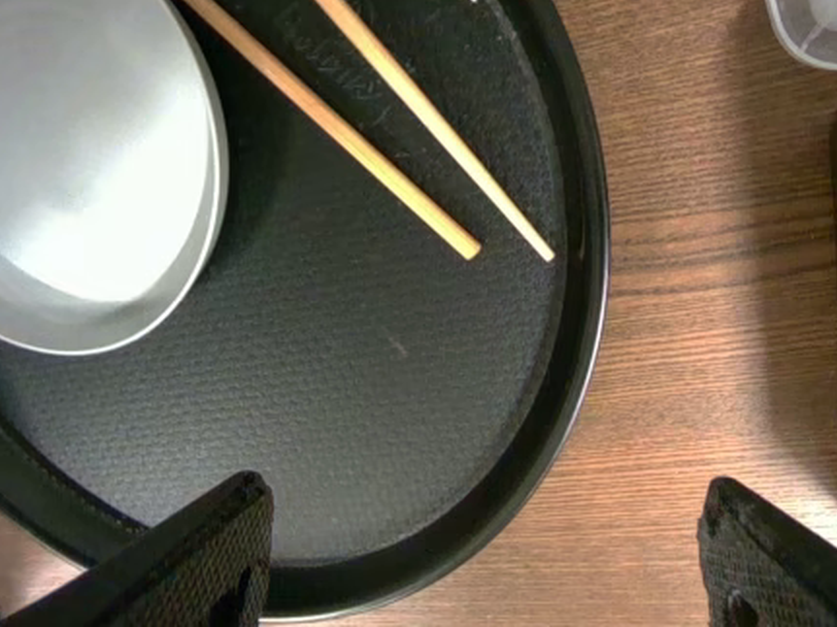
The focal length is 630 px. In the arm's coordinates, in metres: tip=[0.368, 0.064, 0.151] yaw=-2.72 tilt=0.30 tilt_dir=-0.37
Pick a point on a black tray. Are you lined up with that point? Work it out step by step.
Black tray: at (364, 365)
Where the gripper would land: (567, 287)
Error right in the image ≈ -0.086 m
Error up in the image ≈ -0.041 m
Image right, in the arm's axes = (cos(yaw), sin(yaw)) = (cos(-2.72), sin(-2.72)) = (-0.912, -0.409)
Image up, in the arm's axes = (-sin(yaw), cos(yaw)) = (0.409, -0.912)
Move = error right × image right + error up × image up = -0.086 × (-0.912, -0.409) + (-0.041) × (0.409, -0.912) = (0.062, 0.073) m
Target = tip + move = (0.368, 0.064) + (0.062, 0.073) = (0.430, 0.137) m
Length of the move = √(0.062² + 0.073²) = 0.096 m
Lined up (within 0.02 m)? 0.096 ≥ 0.02, so no
